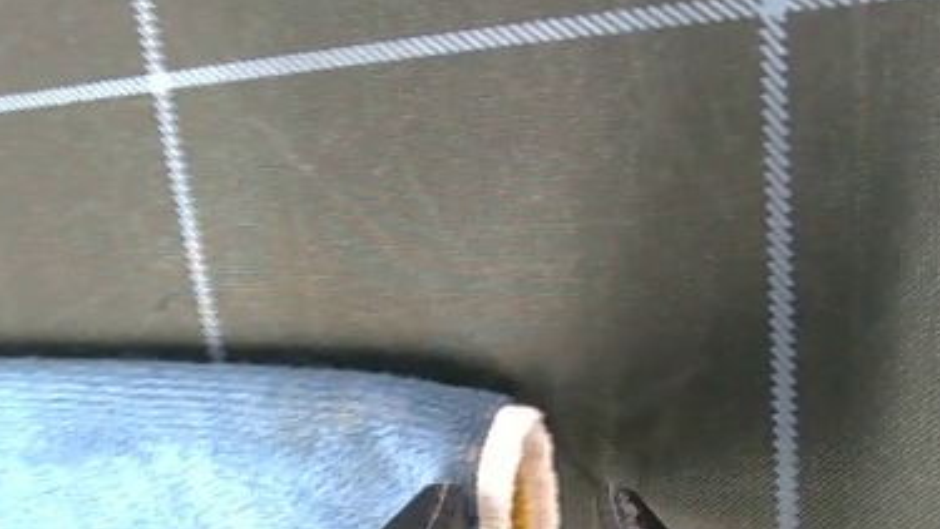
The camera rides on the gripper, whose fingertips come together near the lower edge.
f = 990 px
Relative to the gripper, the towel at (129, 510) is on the left.
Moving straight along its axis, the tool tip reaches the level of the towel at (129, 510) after 1.0 inches.
